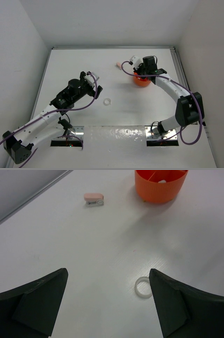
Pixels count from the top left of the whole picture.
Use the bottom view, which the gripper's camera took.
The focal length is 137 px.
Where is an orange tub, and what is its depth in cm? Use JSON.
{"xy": [161, 188], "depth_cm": 38.5}
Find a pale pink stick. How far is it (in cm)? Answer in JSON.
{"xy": [94, 198], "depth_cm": 44.9}
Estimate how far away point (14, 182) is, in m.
0.512
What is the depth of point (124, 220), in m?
0.436
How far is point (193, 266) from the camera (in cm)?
35.4
